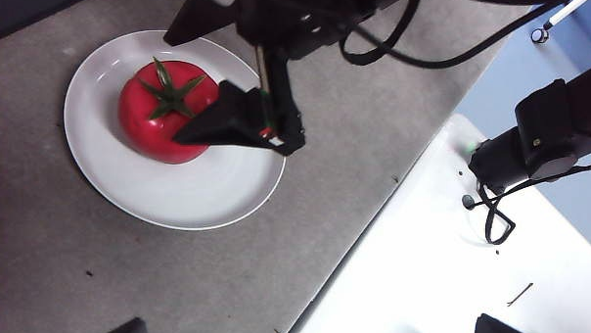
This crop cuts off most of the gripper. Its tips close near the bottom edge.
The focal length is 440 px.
Aligning the claw with the tomato at [162, 108] in the gripper's own frame takes 11.6 centimetres left and 3.2 centimetres up.
Only counting the approach direction, the tomato at [162, 108] is forward of the fingertip plane by 24.6 centimetres.
